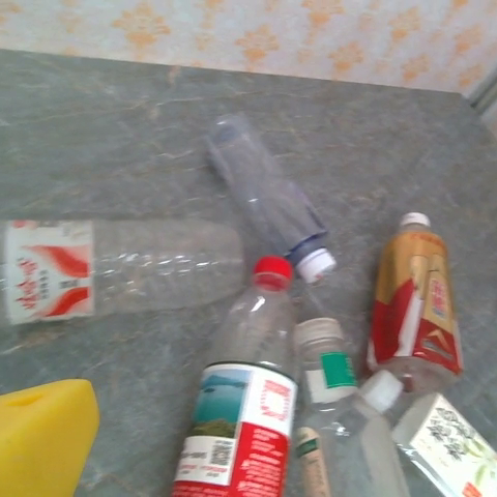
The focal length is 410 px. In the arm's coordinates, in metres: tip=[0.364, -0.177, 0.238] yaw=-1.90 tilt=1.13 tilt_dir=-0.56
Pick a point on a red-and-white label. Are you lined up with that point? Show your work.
Red-and-white label: at (50, 271)
Spot straight below the gripper: (156, 491)
Offset right in the image ≈ -0.093 m
Offset up in the image ≈ 0.108 m
Image right, in the arm's axes = (cos(yaw), sin(yaw)) = (cos(-1.90), sin(-1.90)) = (-0.323, -0.946)
Image up, in the arm's axes = (-sin(yaw), cos(yaw)) = (0.946, -0.323)
Move = offset right × image right + offset up × image up = -0.093 × (-0.323, -0.946) + 0.108 × (0.946, -0.323) = (0.132, 0.053) m
Goal = tip + move = (0.364, -0.177) + (0.132, 0.053) = (0.496, -0.124) m
Distance to move = √(0.132² + 0.053²) = 0.142 m
Lined up (within 0.02 m)? 0.142 ≥ 0.02, so no
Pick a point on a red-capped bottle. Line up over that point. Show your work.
Red-capped bottle: at (241, 404)
Spot straight below the gripper: (156, 491)
Offset right in the image ≈ 0.035 m
Offset up in the image ≈ 0.044 m
Image right, in the arm's axes = (cos(yaw), sin(yaw)) = (cos(-1.90), sin(-1.90)) = (-0.323, -0.946)
Image up, in the arm's axes = (-sin(yaw), cos(yaw)) = (0.946, -0.323)
Move = offset right × image right + offset up × image up = 0.035 × (-0.323, -0.946) + 0.044 × (0.946, -0.323) = (0.030, -0.047) m
Goal = tip + move = (0.364, -0.177) + (0.030, -0.047) = (0.394, -0.224) m
Distance to move = √(0.030² + (-0.047)²) = 0.056 m
Lined up to begin with (within 0.02 m)? 0.056 ≥ 0.02, so no
